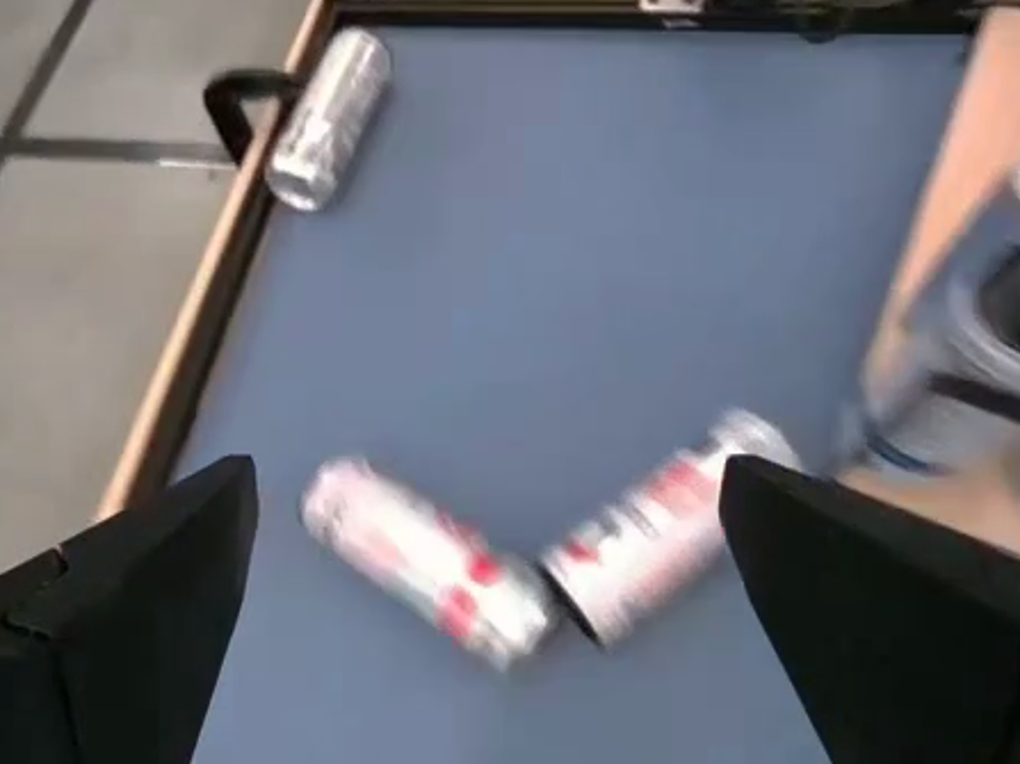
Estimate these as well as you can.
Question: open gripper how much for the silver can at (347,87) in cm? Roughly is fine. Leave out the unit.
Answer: 6

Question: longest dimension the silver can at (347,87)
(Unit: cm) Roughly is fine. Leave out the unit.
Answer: 16

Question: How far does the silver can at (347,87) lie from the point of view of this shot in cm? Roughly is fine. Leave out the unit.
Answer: 60

